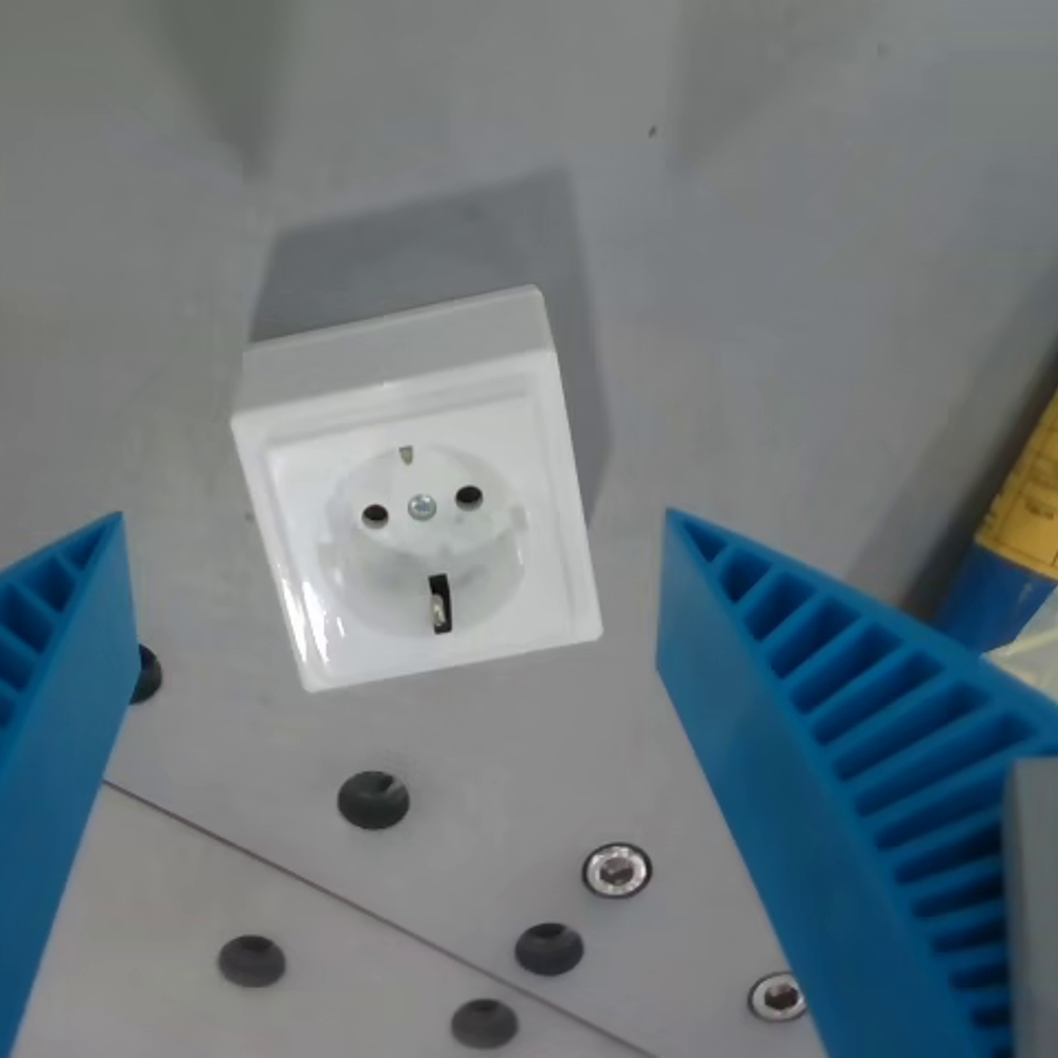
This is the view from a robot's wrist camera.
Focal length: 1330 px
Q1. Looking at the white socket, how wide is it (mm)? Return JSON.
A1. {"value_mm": 60}

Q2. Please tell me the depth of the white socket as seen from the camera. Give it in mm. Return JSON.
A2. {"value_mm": 249}

